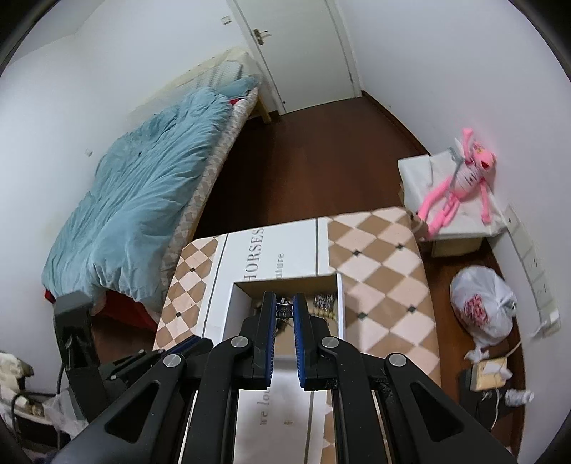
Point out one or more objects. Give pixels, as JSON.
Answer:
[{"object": "plastic bag", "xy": [484, 306]}]

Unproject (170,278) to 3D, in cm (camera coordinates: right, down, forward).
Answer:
(-34.3, 10.7, 59.6)

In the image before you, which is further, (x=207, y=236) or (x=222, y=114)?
(x=207, y=236)

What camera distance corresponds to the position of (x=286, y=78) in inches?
69.93

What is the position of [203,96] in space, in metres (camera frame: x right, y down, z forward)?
(-0.576, -1.055, 1.258)

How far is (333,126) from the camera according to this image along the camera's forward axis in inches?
63.98

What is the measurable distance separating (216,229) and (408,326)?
3.969 ft

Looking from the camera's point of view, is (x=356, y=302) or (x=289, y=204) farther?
(x=289, y=204)

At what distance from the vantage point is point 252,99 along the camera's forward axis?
1517 millimetres

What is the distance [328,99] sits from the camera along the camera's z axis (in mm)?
1958

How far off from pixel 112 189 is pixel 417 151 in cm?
201.1

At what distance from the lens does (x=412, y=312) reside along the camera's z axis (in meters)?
0.295

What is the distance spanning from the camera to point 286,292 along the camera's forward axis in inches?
14.57

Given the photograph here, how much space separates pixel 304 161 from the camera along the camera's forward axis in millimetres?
1427

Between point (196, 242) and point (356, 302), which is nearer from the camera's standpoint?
point (356, 302)

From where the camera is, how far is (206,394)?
0.047 meters

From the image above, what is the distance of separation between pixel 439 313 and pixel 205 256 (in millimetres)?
797

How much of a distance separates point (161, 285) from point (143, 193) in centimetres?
30.8
